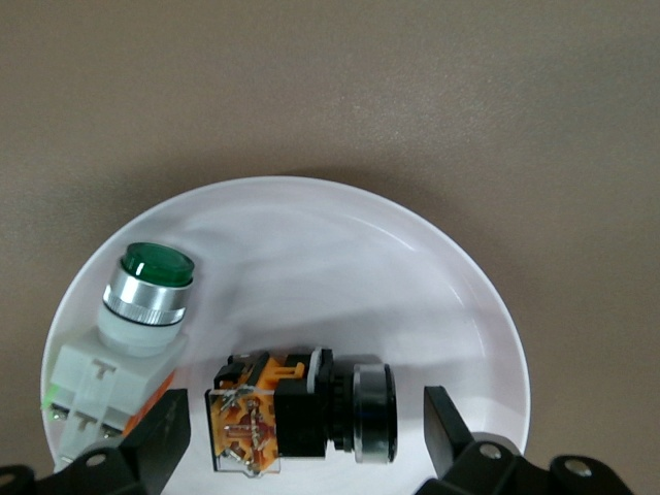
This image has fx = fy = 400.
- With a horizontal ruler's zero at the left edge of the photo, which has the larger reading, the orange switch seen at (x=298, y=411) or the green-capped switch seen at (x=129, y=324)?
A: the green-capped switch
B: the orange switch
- B
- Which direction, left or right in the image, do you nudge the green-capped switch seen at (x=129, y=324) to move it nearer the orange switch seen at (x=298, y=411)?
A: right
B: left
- A
